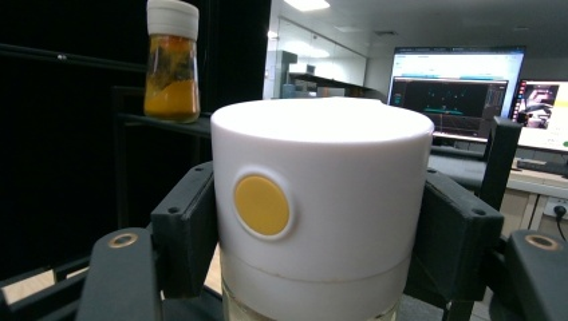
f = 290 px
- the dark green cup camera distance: No dark green cup visible
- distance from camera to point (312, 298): 2.6 in
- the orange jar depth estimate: 11.6 in
